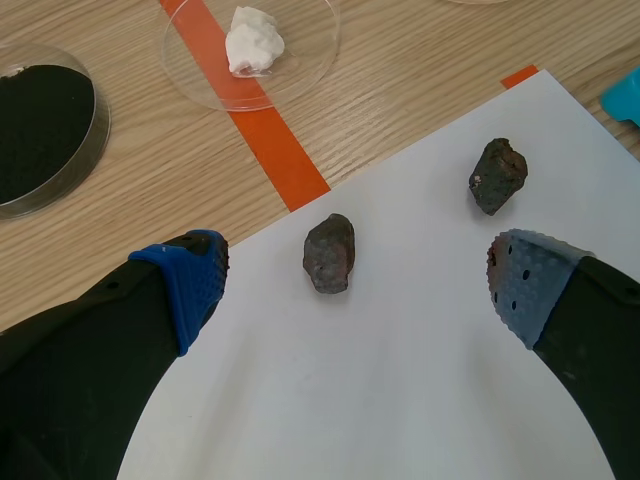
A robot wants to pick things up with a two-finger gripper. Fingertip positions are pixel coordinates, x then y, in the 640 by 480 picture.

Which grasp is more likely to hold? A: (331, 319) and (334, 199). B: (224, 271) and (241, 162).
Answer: A

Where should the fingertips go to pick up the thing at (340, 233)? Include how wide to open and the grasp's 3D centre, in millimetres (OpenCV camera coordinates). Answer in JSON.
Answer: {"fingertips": [[275, 251], [379, 260]], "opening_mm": 40, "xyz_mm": [1, 3, 153]}

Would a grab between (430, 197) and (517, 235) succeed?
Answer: No

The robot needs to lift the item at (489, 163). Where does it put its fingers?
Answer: [[444, 159], [535, 215]]

